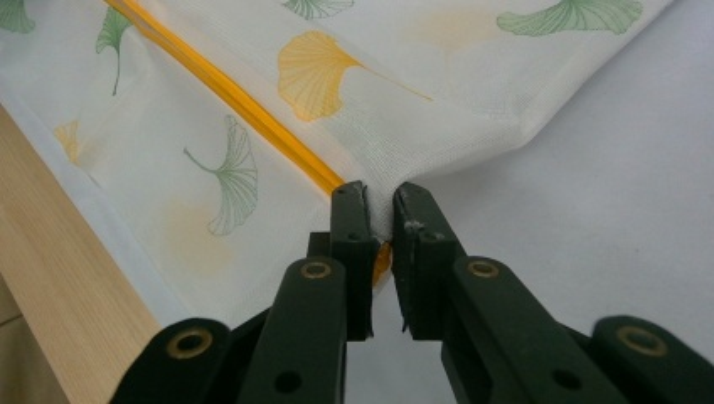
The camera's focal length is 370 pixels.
(1) camera to the zipper at <245, 105> longer than camera to pixel <108, 361>? Reply YES or NO.
Solution: NO.
(2) Tell me if pixel <36, 113> is beyond 0.2 meters from the camera. Reply YES or NO.
Solution: YES.
(3) Which object has the greater depth, pixel <95, 127> or pixel <564, 36>?
Solution: pixel <95, 127>
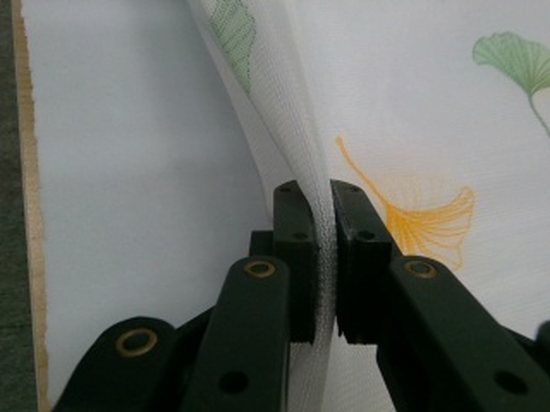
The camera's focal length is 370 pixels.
(4) camera to pixel <296, 194> longer than camera to pixel <100, 95>? Reply YES or NO.
Solution: NO.
(5) Tell me if pixel <116, 224> is beyond 0.3 meters from the camera. Reply YES or NO.
Solution: NO.
(6) Which object has the greater depth, pixel <86, 139> or pixel <439, 181>?
Solution: pixel <439, 181>
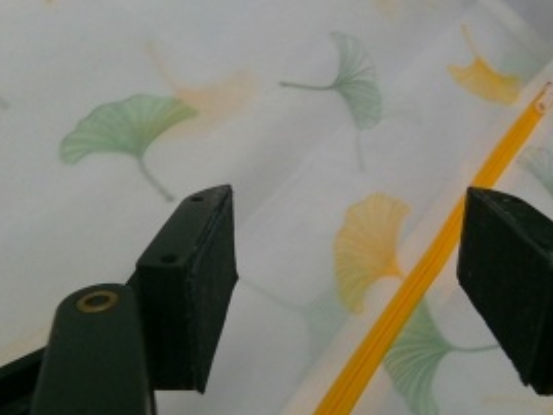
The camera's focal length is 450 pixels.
(7) camera to pixel <482, 52> longer than camera to the zipper at <414, 298>? Reply YES or NO.
Solution: YES.
(8) Tell me if pixel <436, 376> is beyond 0.14 meters from the camera. Reply YES or NO.
Solution: YES.
(9) Which object has the greater depth, pixel <23, 251> or pixel <223, 9>?
Solution: pixel <223, 9>
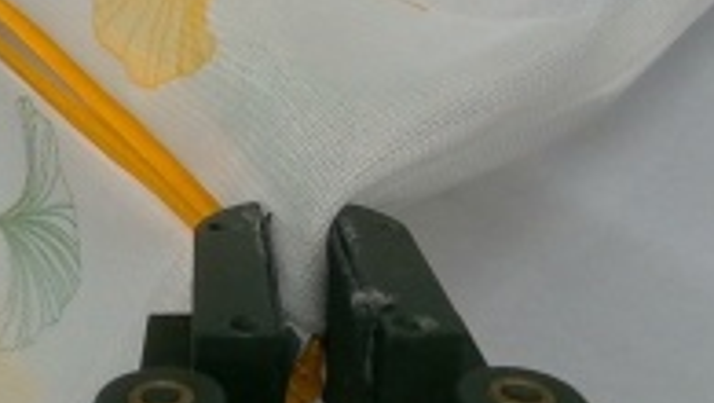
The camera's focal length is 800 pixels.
(10) Tell me if the zipper at <78, 100> is beyond 0.39 meters from the camera. Reply YES or NO.
Solution: NO.
